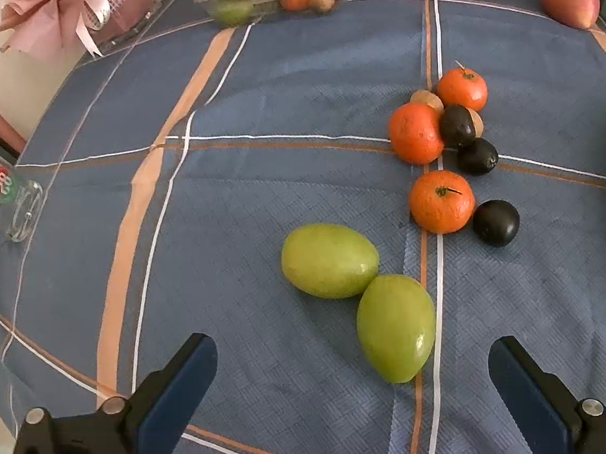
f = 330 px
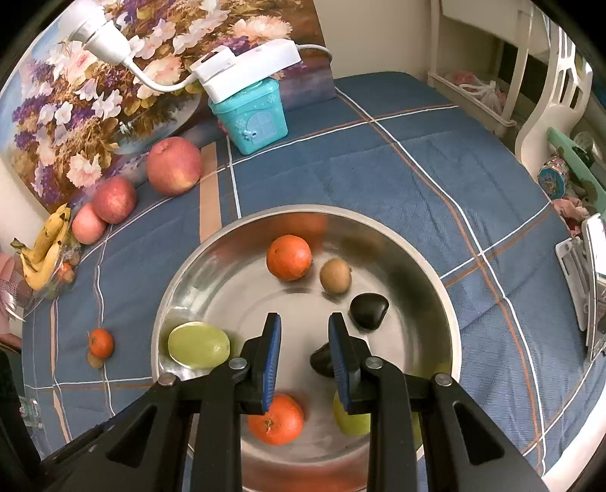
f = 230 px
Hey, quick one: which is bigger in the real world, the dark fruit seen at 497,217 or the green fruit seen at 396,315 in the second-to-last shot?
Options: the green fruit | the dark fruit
the green fruit
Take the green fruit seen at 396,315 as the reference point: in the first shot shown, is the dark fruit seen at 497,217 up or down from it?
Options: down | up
up
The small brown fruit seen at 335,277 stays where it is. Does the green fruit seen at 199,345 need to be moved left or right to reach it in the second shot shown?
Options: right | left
right
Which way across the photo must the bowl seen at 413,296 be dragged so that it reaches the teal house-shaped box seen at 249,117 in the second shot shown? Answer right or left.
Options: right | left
left
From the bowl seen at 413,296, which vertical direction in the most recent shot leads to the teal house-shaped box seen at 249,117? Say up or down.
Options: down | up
up
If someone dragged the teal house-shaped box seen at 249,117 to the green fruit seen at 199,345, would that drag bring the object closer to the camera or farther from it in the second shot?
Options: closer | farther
closer
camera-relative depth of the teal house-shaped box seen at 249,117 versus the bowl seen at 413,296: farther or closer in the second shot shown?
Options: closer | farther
farther
